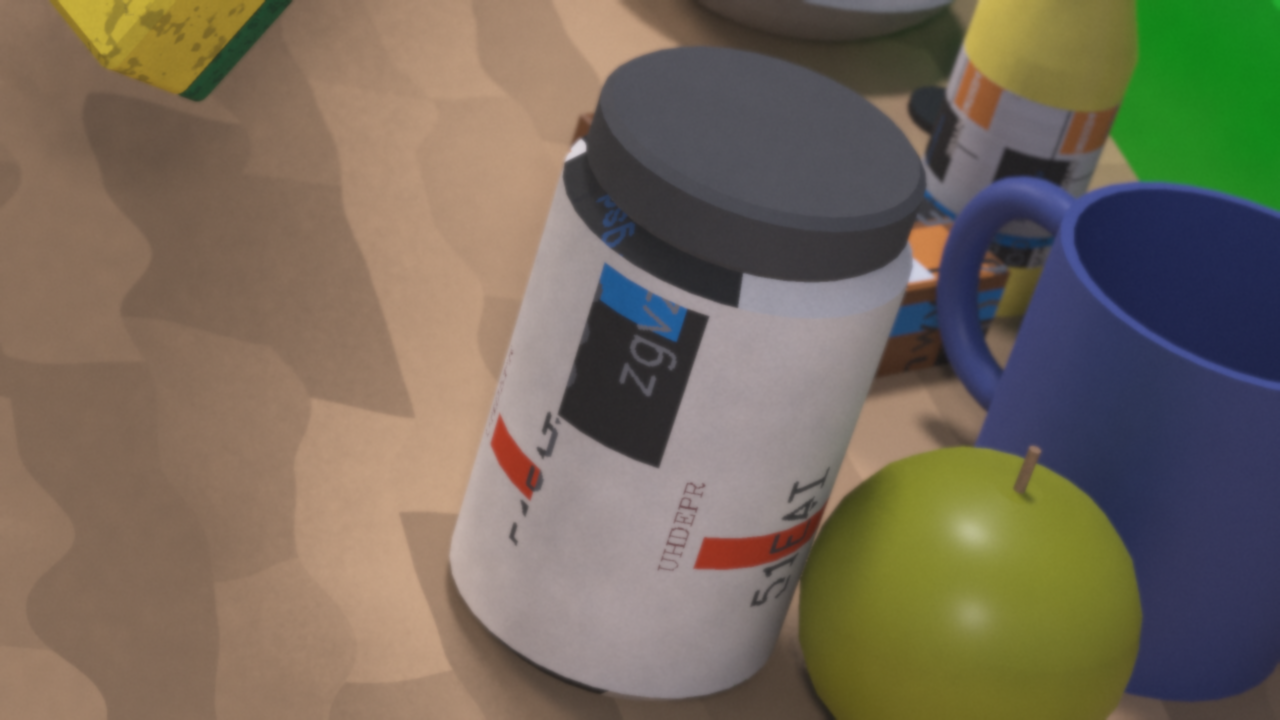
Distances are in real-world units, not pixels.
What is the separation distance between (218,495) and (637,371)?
0.115m

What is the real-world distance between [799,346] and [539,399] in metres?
0.057

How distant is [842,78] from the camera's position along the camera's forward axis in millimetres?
988

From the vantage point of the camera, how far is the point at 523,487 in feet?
2.306

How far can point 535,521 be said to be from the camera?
0.702m

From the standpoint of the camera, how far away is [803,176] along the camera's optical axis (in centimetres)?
67.2

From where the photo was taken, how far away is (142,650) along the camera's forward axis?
27.30 inches

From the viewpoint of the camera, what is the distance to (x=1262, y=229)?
0.799m

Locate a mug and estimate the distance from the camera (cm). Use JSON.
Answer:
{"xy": [1147, 402], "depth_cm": 73.8}

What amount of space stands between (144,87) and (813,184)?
26.4 cm

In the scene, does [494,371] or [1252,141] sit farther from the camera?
[1252,141]

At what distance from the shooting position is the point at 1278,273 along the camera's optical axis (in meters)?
0.802

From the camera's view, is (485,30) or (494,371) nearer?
(494,371)

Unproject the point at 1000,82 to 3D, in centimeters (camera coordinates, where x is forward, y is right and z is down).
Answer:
(86.6, 8.9, -6.9)

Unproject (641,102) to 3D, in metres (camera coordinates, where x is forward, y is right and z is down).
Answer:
(0.679, 0.000, -0.050)

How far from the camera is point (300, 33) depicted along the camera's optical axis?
3.031 feet

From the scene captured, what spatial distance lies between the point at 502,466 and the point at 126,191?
0.170m
